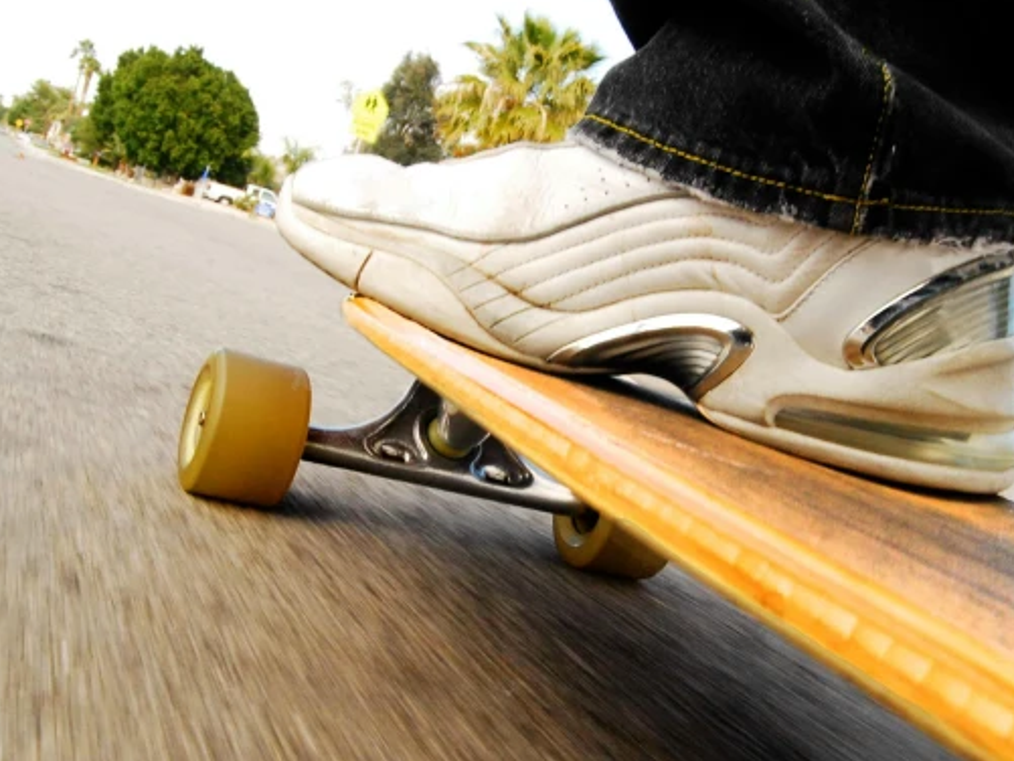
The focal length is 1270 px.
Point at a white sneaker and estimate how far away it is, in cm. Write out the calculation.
Pixel: (689, 302)
Opposite edges: (282, 193), (1010, 393)
Size in pixels = √((1010 − 282)² + (393 − 193)²) = 755 px
Real size ≈ 26.1 cm
Depth = focal length × real size ÷ size in pixels = 1270 × 26.1 ÷ 755 = 43.9 cm
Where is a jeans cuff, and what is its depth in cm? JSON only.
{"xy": [806, 197], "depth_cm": 43.2}
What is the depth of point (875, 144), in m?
0.429
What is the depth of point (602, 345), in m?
0.456
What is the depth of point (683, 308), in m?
0.439
